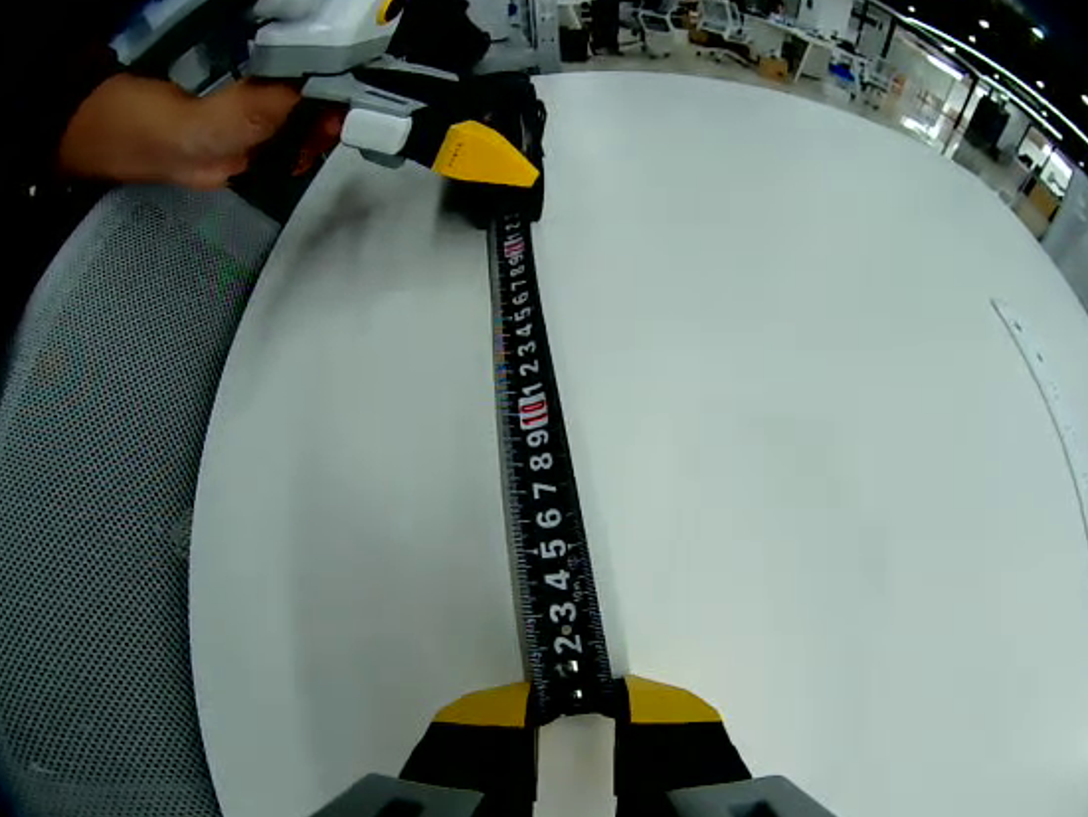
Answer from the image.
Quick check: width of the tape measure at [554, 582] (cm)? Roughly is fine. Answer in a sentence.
In reality, the tape measure at [554, 582] is 2 cm wide.
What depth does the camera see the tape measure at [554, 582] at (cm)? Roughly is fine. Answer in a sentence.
In this image, the depth of the tape measure at [554, 582] is roughly 12 cm.
